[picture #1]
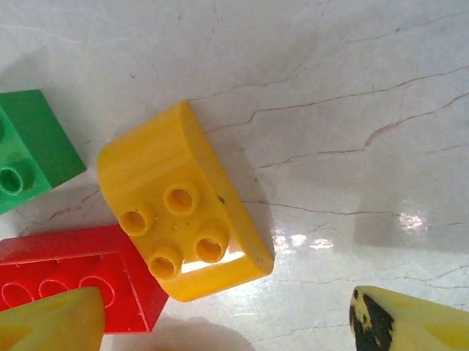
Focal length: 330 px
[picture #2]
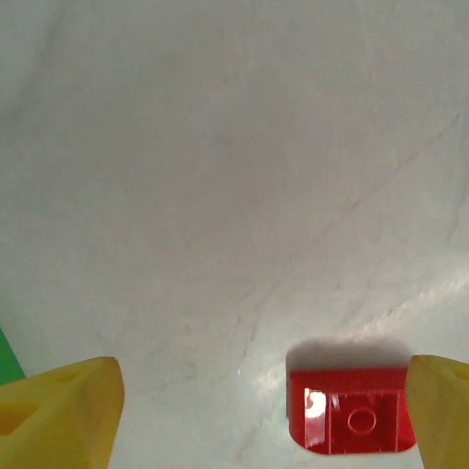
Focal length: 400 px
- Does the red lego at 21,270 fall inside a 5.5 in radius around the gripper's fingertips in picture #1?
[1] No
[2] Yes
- 2
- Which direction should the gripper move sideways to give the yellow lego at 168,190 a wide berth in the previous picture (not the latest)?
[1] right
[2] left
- 1
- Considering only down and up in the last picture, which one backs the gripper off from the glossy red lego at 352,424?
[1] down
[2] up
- 2
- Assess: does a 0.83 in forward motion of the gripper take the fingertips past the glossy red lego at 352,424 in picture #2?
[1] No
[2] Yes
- 1
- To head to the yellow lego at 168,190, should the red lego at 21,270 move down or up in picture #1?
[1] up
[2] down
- 1
